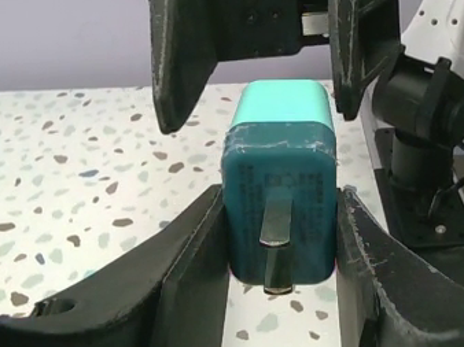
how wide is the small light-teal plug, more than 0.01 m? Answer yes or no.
yes
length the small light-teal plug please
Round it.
0.06 m
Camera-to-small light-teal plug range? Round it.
0.12 m
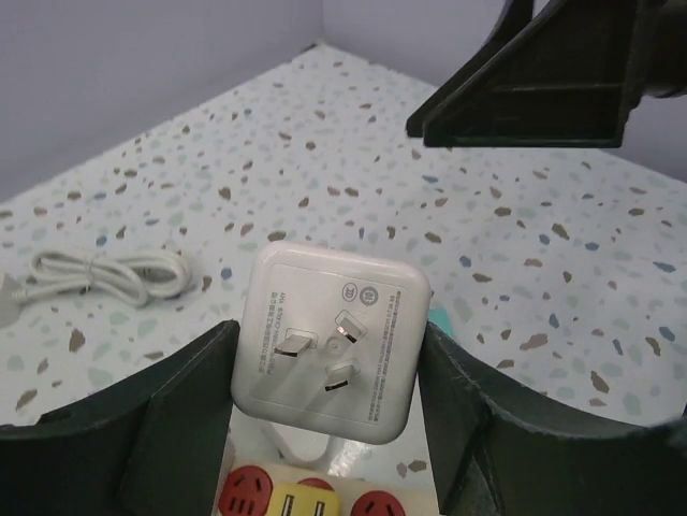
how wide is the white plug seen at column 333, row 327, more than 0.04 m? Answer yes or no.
yes
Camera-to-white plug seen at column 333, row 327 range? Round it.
0.13 m
